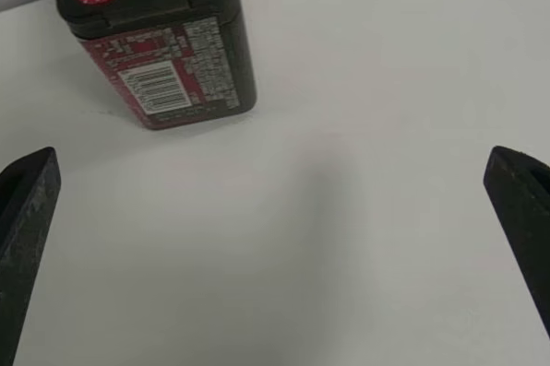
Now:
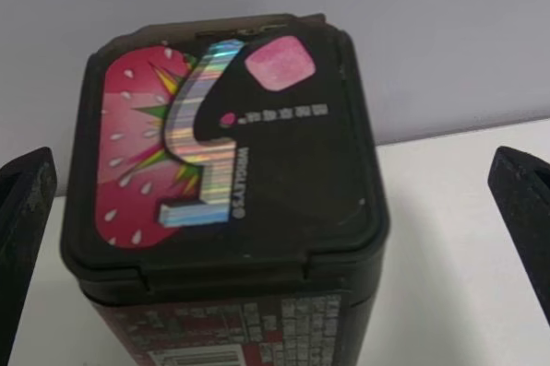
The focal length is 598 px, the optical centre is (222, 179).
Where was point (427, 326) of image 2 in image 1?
[312, 55]
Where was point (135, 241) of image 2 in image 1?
out of view
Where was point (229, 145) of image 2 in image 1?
out of view
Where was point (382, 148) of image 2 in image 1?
out of view
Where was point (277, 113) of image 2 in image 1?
out of view
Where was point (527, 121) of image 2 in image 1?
out of view
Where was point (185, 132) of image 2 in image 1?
out of view
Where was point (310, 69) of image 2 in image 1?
out of view
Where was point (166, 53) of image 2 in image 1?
out of view
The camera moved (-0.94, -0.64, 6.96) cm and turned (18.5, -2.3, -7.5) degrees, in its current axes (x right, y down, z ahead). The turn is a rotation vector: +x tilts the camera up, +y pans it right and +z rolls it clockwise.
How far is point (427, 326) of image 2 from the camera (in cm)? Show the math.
Same point in image 1: (312, 55)
Lens distortion: small
Corrected for the turn = (312, 55) rotated by (-18.5, 2.3, 7.5) degrees = (338, 264)
Shift in x = 338 - 427 = -89 px
Pixels from centre = 338 - 222 = 116 px
Depth = (focal length * move right - pixels from centre * move ahead) / shift = (598 * (-0.94) - 116 * 6.96) / (-89) = (-562.12 - 807.36) / (-89) = -1369.48 / (-89) = 15.4 cm
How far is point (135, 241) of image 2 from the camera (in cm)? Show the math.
Same point in image 1: out of view, so can't triangulate
Depth by eye ≈ 7.5 cm
